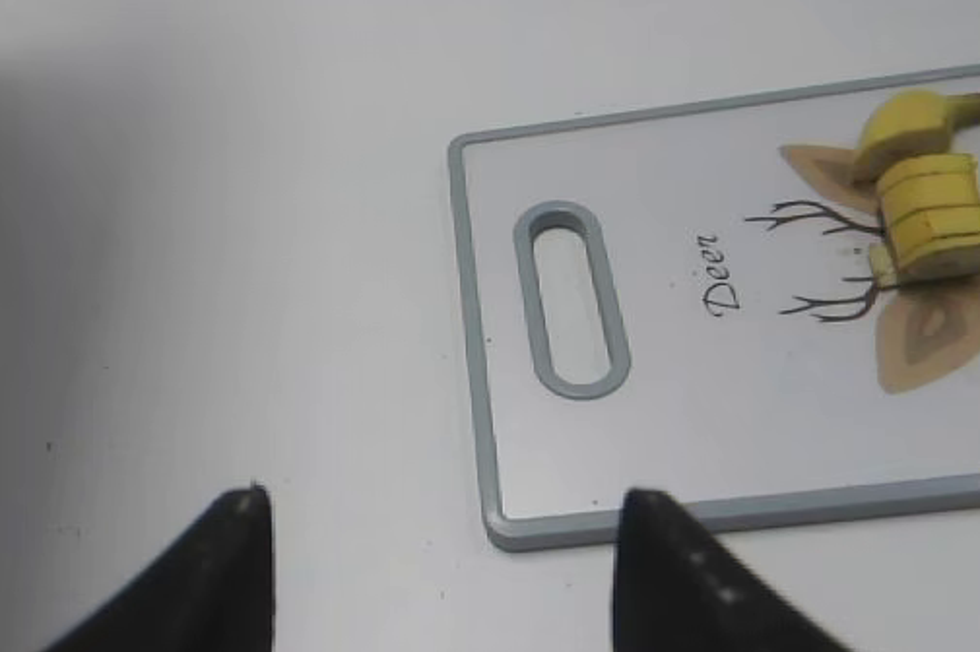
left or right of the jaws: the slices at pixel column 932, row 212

Right.

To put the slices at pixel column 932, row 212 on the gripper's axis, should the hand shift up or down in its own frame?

Down.

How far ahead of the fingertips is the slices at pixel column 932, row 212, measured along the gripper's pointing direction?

~26.9cm.

